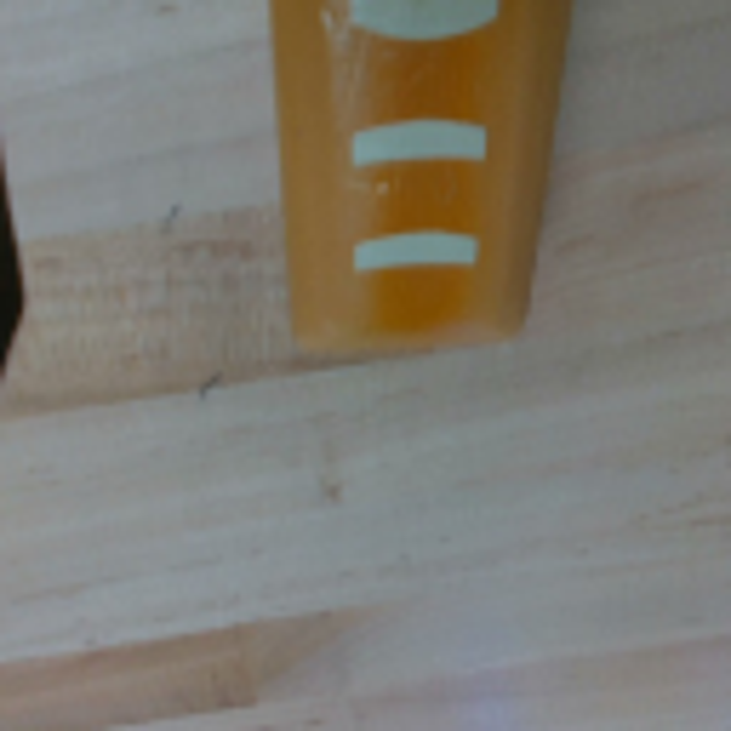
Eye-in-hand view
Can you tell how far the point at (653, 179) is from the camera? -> Roughly 14.5 cm
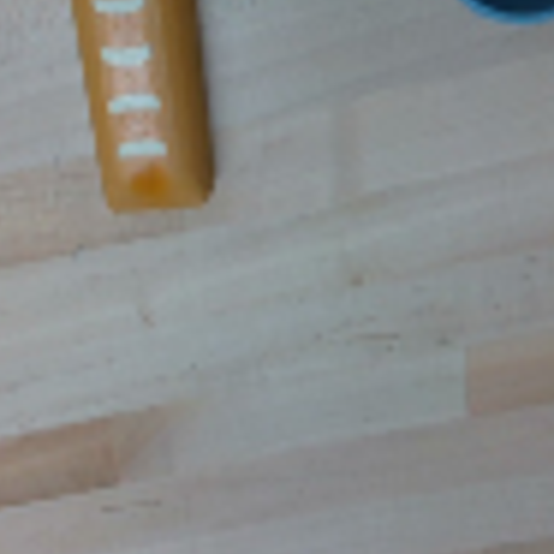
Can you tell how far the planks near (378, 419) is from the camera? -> Roughly 39.5 cm
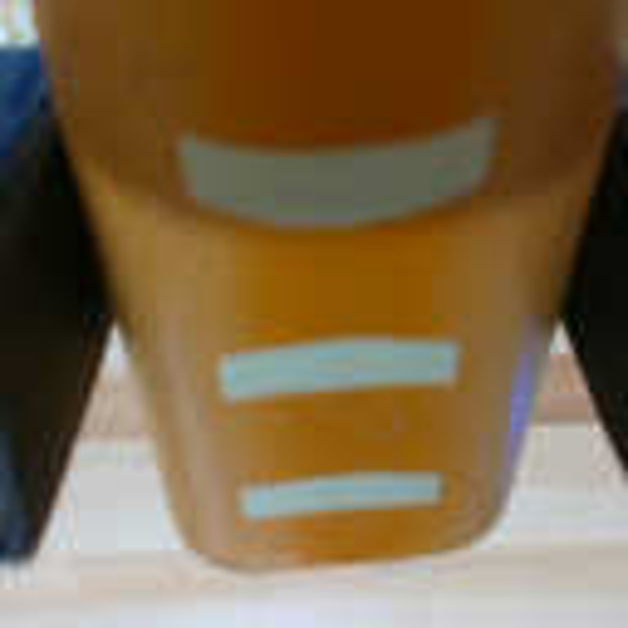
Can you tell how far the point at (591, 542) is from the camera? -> Roughly 32.3 cm
